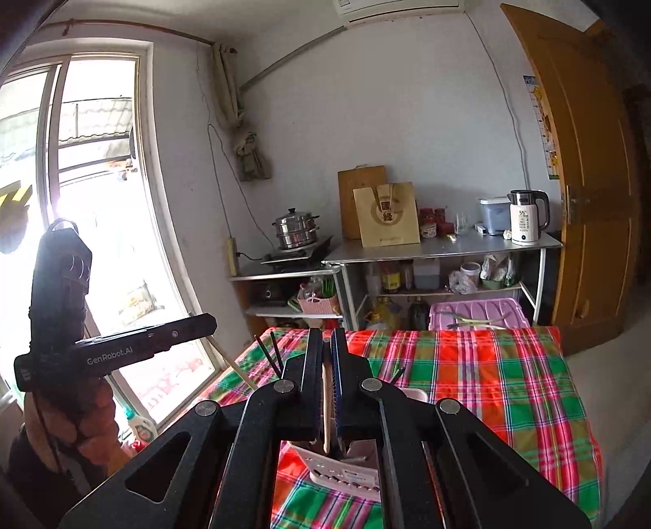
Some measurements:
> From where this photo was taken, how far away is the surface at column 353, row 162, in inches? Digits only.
57.3
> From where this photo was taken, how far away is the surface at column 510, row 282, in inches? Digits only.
45.8
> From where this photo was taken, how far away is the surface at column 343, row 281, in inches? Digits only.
49.7
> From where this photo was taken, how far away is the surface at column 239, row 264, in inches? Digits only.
61.0
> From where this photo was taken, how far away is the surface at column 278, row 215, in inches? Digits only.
69.7
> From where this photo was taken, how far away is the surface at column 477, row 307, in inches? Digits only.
47.2
